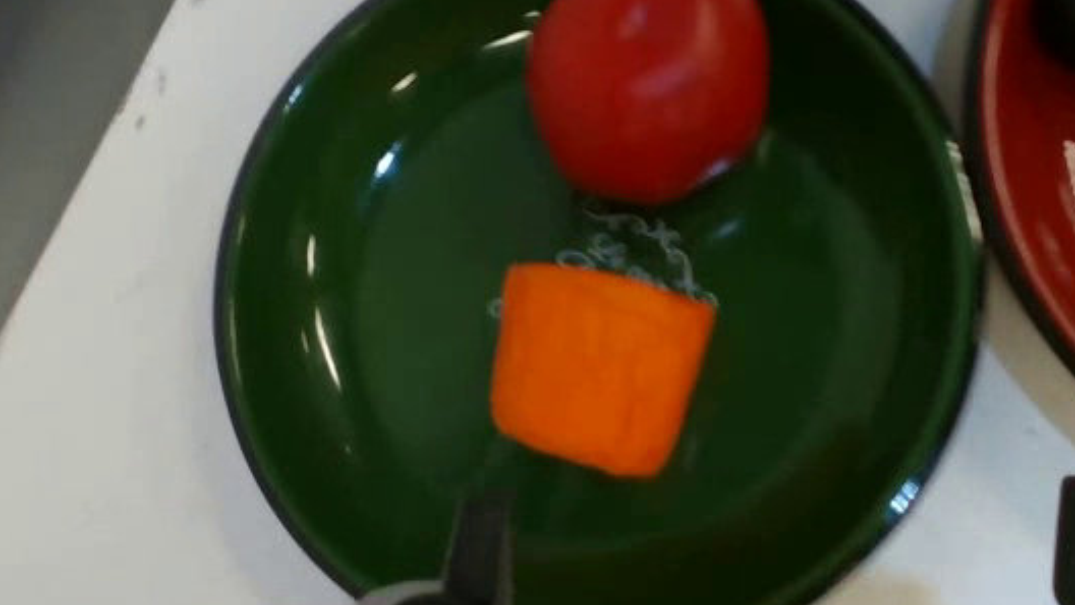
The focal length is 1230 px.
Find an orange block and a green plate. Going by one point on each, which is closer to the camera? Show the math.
Orange block: pixel (601, 349), depth ≈ 32.1 cm
Green plate: pixel (398, 180), depth ≈ 40.6 cm
Depths: 32.1 < 40.6
Answer: orange block
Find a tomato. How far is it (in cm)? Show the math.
Pixel: (646, 68)
Edges: (530, 64), (766, 81)
Span in pixels = √((766 − 530)² + (81 − 64)²) = 237 px
Physical span ≈ 6.7 cm
Distance from the camera = focal length × physical span ÷ span in pixels = 1230 × 6.7 ÷ 237 = 34.8 cm
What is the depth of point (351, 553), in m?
0.357
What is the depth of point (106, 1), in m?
0.657
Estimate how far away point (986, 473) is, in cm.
35.2
